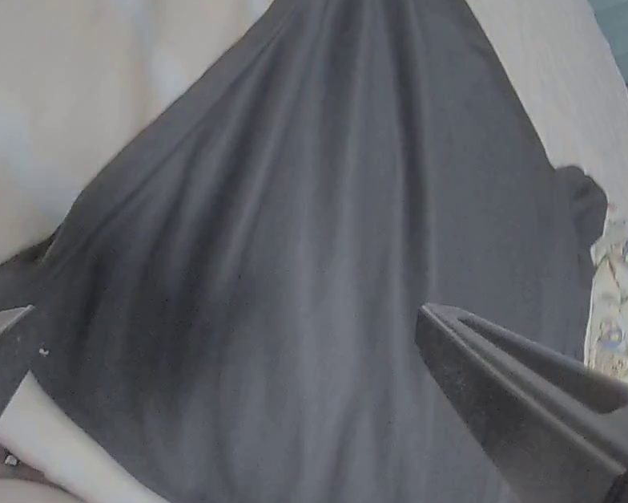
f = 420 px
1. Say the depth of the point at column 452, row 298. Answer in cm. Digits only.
30
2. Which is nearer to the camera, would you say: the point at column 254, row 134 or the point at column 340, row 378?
point at column 254, row 134
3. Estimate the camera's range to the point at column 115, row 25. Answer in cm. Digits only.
14
